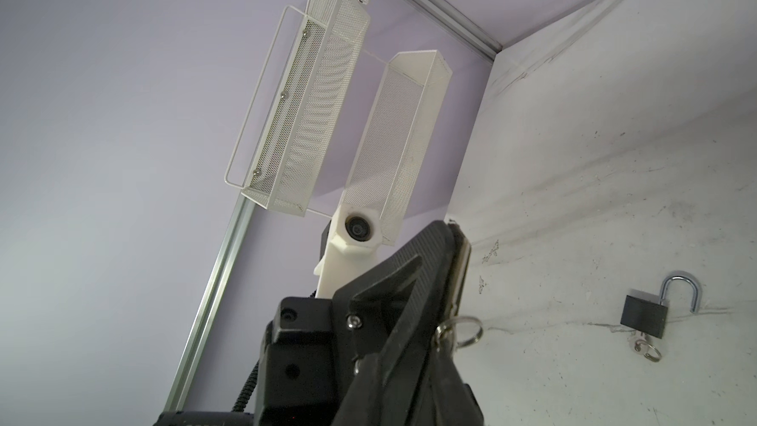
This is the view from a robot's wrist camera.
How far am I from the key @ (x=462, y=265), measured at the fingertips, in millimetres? The distance separating the key @ (x=462, y=265) from the fingertips is 39 mm.
